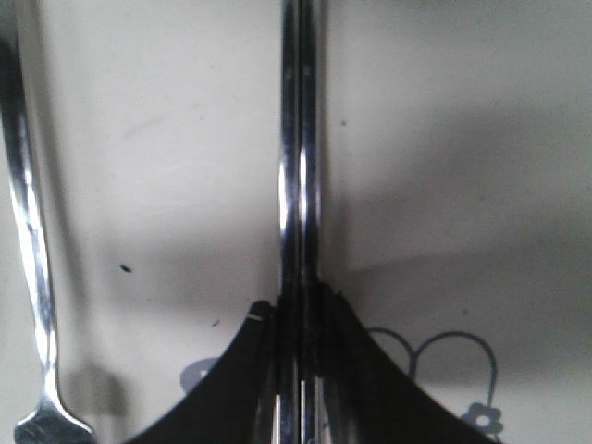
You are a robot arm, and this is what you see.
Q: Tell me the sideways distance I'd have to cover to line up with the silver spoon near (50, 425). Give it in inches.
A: My estimate is 2.7 inches left.
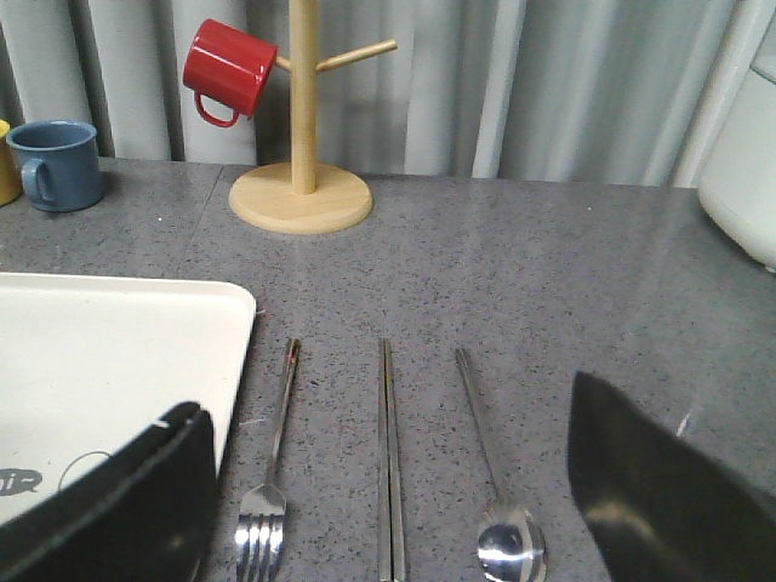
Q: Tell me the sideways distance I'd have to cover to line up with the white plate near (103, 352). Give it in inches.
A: My estimate is 7.9 inches left.
